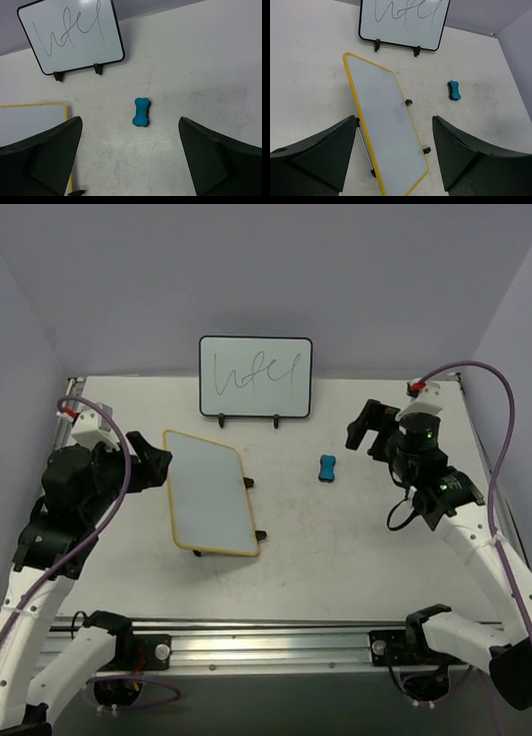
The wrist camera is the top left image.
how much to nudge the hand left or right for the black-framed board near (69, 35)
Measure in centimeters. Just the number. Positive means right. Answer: -17.4
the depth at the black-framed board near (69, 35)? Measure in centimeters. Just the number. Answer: 47.0
